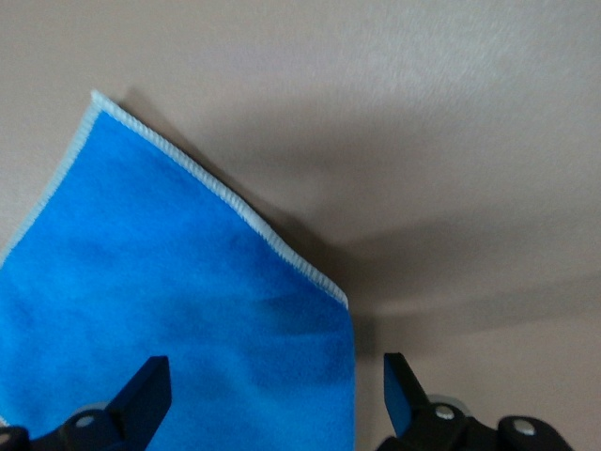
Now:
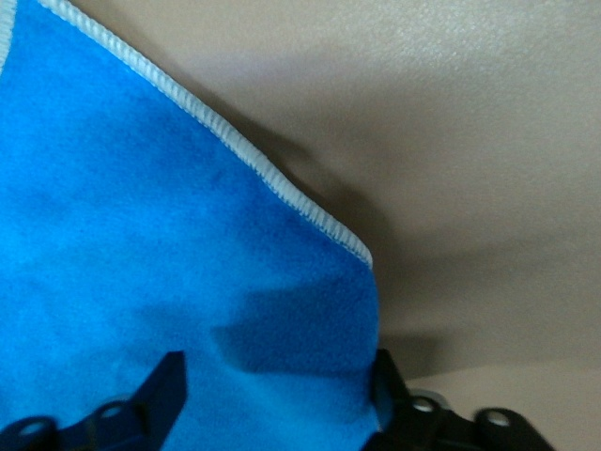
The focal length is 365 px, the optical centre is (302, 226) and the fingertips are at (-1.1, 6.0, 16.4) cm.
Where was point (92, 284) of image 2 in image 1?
[127, 315]
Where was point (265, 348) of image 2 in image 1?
[266, 365]
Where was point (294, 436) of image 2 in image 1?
[287, 439]
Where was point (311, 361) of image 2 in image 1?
[302, 374]
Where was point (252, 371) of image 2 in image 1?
[255, 385]
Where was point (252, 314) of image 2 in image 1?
[256, 339]
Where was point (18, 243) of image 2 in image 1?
[74, 283]
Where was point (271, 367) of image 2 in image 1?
[271, 380]
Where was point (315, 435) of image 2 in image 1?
[305, 434]
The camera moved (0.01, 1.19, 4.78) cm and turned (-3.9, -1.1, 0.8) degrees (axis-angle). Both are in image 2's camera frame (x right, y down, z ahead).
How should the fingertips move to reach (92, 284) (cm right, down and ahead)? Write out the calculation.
In image 1: (127, 315)
Lens distortion: small
Corrected for the turn = (127, 315) rotated by (3.9, 1.1, -0.8) degrees = (139, 291)
Shift in x = 139 − 92 = 47 px
Pixels from centre = 139 − 302 = -163 px
Depth = (focal length × move right − pixels from centre × move ahead) ÷ shift = (365 × 0.01 − (-163) × 4.78) ÷ 47 = (3.65 − (-779.14)) ÷ 47 = 782.79 ÷ 47 = 16.7 cm
Right of the camera = (x − centre x) × depth ÷ focal length = (92 − 302) × 16.7 ÷ 365 = -9.6 cm
Down from the camera = (y − centre y) × depth ÷ focal length = (284 − 226) × 16.7 ÷ 365 = 2.7 cm
From the fingertips = (right, down, depth) − fingertips = (-9.6, 2.7, 16.7) − (-1.1, 6.0, 16.4) = (-8.5, -3.3, 0.3) cm
Between the fingers? no
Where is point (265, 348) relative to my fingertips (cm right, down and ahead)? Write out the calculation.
In image 1: (266, 365)
Lens distortion: small, but there's too little parallax to triangulate reliably
Depth ≈ 14.6 cm
Right of the camera = (x − centre x) × depth ÷ focal length = (265 − 302) × 14.6 ÷ 365 = -1.5 cm
Down from the camera = (y − centre y) × depth ÷ focal length = (348 − 226) × 14.6 ÷ 365 = 4.9 cm
From the fingertips = (right, down, depth) − fingertips = (-1.5, 4.9, 14.6) − (-1.1, 6.0, 16.4) = (-0.4, -1.1, -1.8) cm
Between the fingers? maybe
